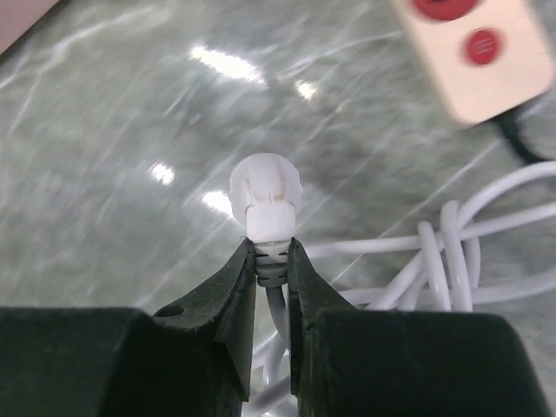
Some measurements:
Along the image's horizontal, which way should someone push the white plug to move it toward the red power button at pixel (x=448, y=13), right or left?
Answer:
Right.
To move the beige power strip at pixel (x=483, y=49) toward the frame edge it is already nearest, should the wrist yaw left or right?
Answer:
Left.
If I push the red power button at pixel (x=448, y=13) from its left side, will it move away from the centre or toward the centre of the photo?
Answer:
Away from the centre.
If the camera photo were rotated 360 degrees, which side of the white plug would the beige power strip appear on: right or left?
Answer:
Right.
